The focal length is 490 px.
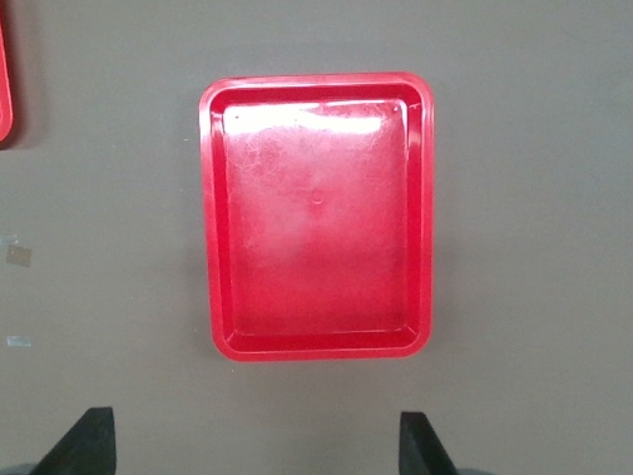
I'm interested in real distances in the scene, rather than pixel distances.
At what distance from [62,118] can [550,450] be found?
749 mm

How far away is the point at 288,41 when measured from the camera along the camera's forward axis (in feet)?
1.84

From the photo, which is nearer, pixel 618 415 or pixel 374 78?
pixel 374 78

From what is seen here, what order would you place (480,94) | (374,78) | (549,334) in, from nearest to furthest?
1. (374,78)
2. (480,94)
3. (549,334)

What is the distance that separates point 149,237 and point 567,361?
1.807 feet

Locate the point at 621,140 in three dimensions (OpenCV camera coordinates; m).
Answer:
(0.362, -0.115, 0.592)

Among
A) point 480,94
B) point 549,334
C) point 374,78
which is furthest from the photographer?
point 549,334

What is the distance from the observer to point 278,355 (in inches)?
22.99

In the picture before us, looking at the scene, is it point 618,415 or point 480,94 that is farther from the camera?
point 618,415

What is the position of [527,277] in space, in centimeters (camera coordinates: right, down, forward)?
(26.1, 5.0, 61.2)

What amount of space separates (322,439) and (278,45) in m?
0.49

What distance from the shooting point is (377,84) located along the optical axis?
0.54 m

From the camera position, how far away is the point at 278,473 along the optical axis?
638mm

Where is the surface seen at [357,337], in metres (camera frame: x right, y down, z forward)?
(0.051, 0.125, 0.605)

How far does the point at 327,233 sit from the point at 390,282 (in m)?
0.10

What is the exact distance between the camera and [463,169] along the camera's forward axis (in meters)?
0.59

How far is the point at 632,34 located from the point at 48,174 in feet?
2.32

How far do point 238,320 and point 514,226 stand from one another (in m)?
0.36

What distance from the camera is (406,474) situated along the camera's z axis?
139 millimetres

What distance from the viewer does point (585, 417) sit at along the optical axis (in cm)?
64.1

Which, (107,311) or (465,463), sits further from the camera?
(465,463)

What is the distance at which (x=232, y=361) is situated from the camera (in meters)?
0.61

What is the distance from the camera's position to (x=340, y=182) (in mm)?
586
